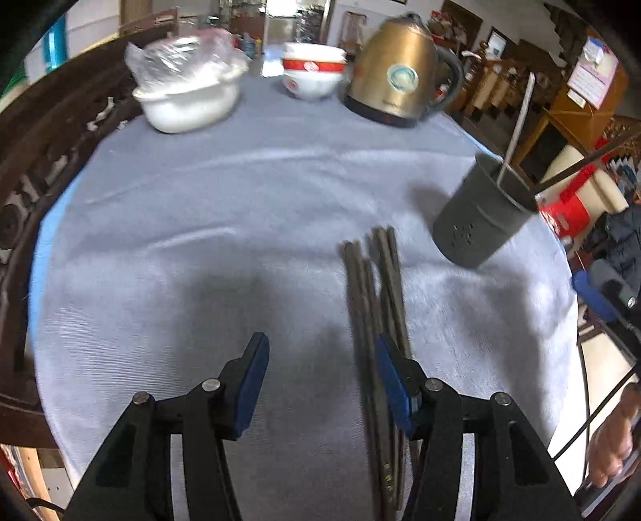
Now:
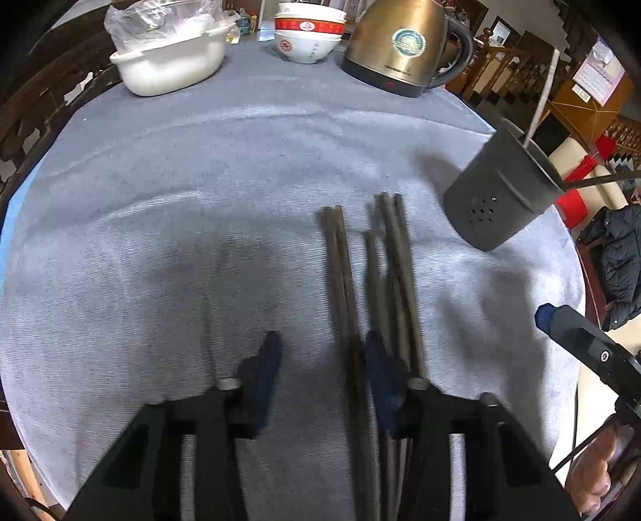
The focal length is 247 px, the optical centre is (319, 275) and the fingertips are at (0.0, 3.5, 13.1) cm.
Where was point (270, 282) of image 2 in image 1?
[294, 304]
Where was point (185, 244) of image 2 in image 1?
[224, 271]
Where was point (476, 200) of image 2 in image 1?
[457, 228]
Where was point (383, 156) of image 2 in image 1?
[382, 192]
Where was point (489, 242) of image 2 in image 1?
[471, 261]
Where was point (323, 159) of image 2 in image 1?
[332, 199]
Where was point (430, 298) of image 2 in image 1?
[418, 312]
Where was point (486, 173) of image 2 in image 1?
[464, 204]
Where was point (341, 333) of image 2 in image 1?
[359, 346]
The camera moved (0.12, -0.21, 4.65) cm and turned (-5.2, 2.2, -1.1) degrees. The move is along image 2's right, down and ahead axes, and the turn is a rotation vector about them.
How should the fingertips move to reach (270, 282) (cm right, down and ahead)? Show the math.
Match in image 1: (294, 304)
Lens distortion: small
Corrected for the turn = (294, 304) rotated by (5.2, -2.2, 1.1) degrees = (284, 281)
Disparity in x = 284 − 270 = 14 px
Pixels from centre = 284 − 319 = -35 px
Depth = (focal length × move right − pixels from centre × move ahead) / disparity = (247 × 0.12 − (-35) × 4.65) / 14 = (29.64 − (-162.75)) / 14 = 192.39 / 14 = 13.7 cm
Right of the camera = (x − centre x) × depth / focal length = (270 − 319) × 13.7 / 247 = -2.7 cm
Down from the camera = (y − centre y) × depth / focal length = (282 − 275) × 13.7 / 247 = 0.4 cm
Offset = (right, down, depth) − fingertips = (-2.7, 0.4, 13.7) − (0.0, 3.5, 13.1) = (-2.7, -3.1, 0.6) cm
Between the fingers? no
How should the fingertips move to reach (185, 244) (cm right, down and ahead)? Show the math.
Match in image 1: (224, 271)
Lens distortion: too large to triangulate
Estimated depth ≈ 13.9 cm
Right of the camera ≈ -8.5 cm
Down from the camera ≈ -2.0 cm
Offset = (right, down, depth) − fingertips = (-8.5, -2.0, 13.9) − (0.0, 3.5, 13.1) = (-8.5, -5.5, 0.8) cm
Between the fingers? no
